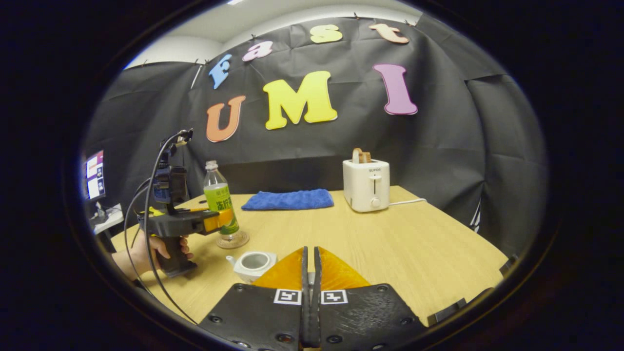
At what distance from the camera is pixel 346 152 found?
0.637 metres

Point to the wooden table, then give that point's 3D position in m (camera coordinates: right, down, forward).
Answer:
(414,243), at (0.208, 0.151, 0.244)

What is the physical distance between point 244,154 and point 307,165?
1.134 feet

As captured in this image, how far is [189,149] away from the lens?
0.815m

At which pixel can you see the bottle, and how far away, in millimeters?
[220, 202], 279 millimeters

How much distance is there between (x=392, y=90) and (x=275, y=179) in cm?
71.2

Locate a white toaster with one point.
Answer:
(366, 184)

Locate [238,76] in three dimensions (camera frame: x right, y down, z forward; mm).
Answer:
(-489, -760, 693)

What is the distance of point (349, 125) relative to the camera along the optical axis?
0.605 meters

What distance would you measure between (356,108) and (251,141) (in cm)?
53.5

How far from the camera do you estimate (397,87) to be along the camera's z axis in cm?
47.0

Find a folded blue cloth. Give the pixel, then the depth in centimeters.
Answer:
(288, 200), 59.1 centimeters

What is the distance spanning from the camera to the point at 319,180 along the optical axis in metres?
0.696

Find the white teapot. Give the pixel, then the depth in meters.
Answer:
(253, 263), 0.181 meters

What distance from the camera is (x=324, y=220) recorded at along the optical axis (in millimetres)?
435

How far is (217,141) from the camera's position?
0.770m

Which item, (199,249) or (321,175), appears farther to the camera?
(321,175)

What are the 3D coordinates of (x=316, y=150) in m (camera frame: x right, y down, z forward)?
(0.011, -0.143, 0.667)

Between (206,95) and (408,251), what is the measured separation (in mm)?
1394

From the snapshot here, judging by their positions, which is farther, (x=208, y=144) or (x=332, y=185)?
(x=208, y=144)

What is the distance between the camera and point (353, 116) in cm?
59.1

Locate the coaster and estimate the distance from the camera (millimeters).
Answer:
[234,240], 314 millimeters
